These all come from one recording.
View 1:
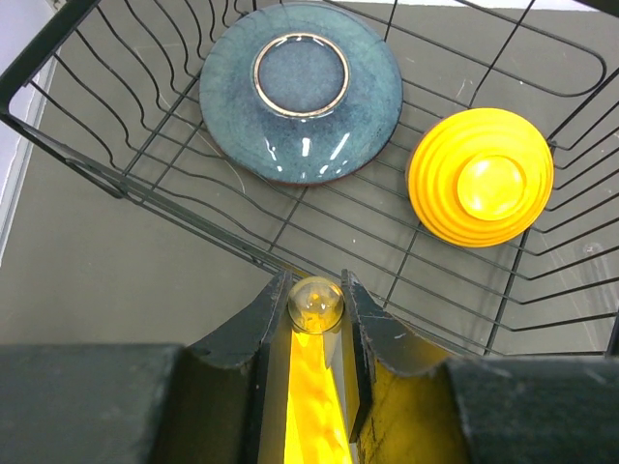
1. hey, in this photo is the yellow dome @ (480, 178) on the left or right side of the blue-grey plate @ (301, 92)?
right
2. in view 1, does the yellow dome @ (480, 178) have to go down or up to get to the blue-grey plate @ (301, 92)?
up
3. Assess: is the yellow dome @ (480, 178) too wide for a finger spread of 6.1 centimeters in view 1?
yep
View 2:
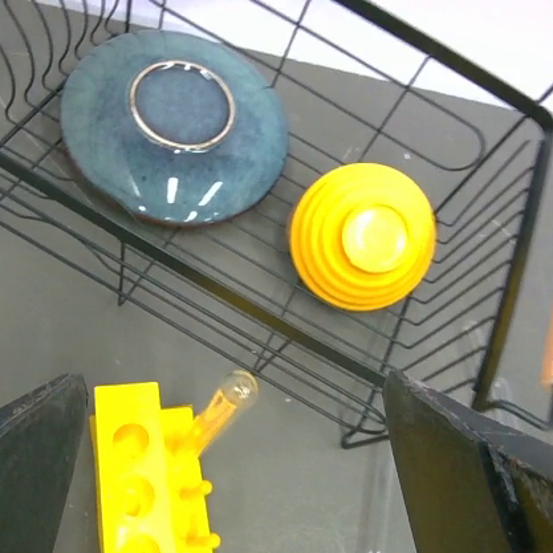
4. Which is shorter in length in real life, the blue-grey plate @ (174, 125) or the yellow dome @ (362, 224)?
yellow dome
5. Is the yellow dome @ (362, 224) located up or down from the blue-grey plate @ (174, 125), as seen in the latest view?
down
